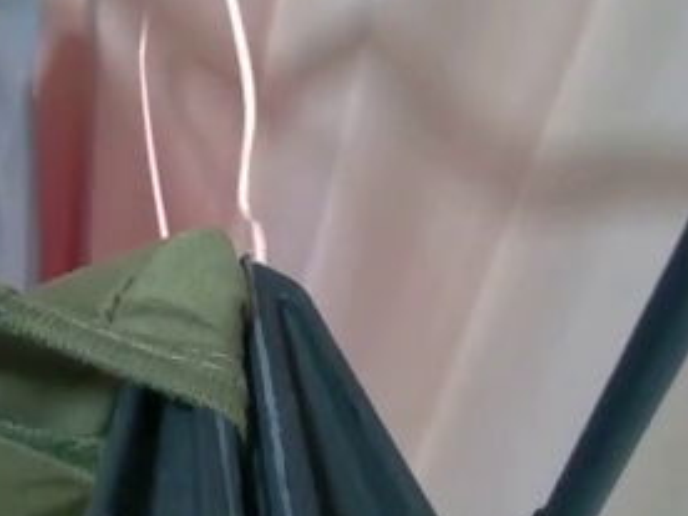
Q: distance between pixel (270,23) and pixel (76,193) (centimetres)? I'd say 22.0 centimeters.
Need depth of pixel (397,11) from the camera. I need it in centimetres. Somewhere near 50.6 centimeters.
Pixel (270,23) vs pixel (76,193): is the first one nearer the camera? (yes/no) yes
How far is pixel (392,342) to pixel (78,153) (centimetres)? roughly 27.6 centimeters
